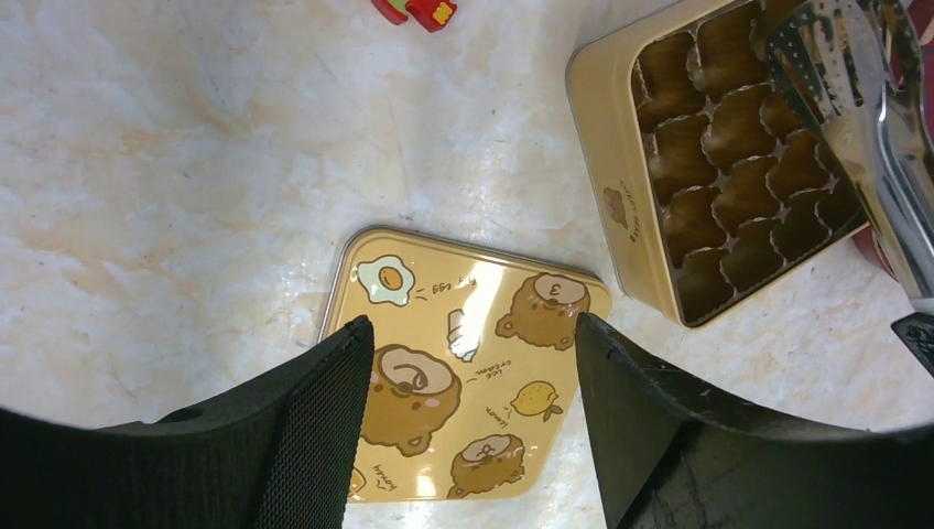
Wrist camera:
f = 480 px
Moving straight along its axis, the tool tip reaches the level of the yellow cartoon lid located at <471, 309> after 8.7 centimeters.
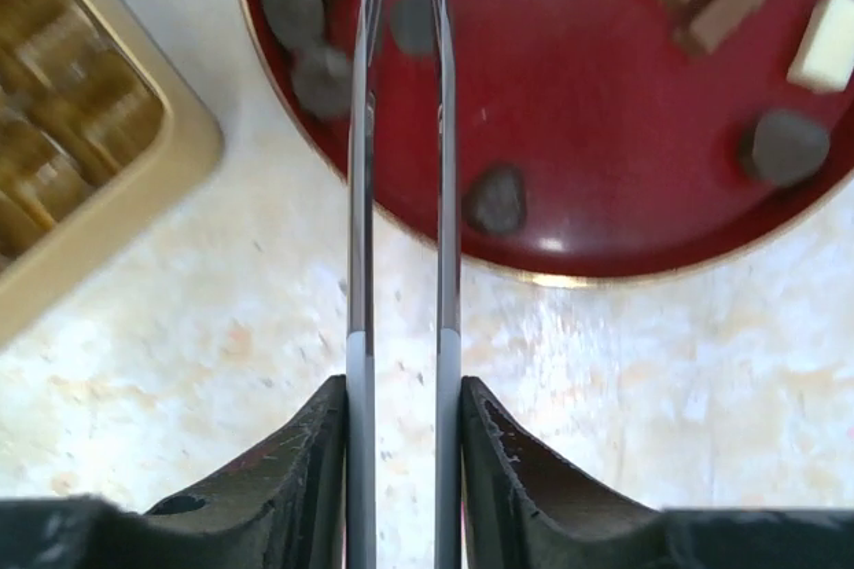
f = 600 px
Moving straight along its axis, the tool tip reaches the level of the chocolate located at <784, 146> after 13.5 centimeters.
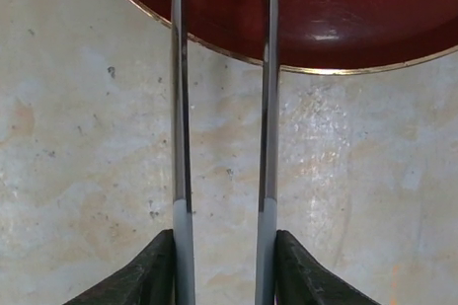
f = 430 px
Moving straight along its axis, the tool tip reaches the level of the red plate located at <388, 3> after 12.7 centimeters.
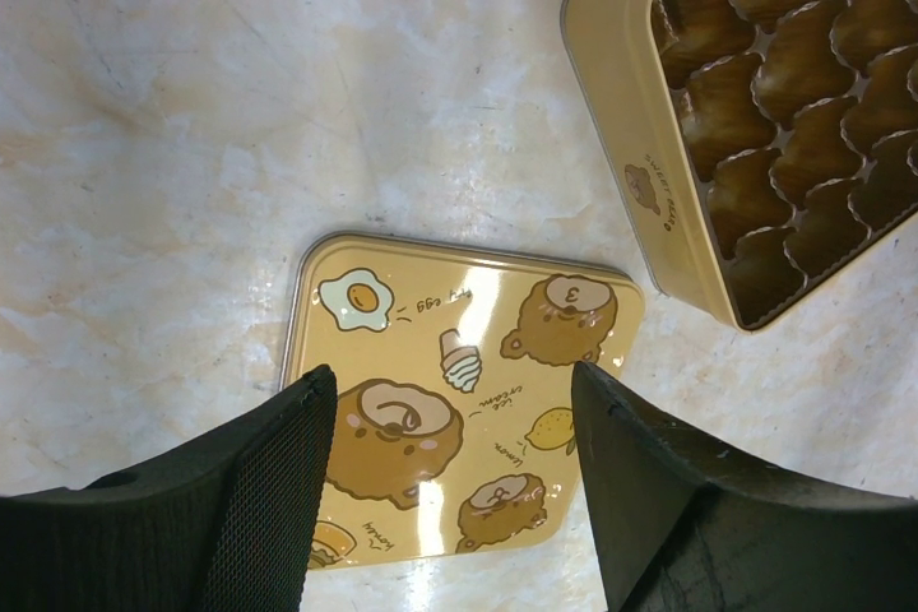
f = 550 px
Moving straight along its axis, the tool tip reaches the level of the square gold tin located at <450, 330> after 8.1 centimeters.
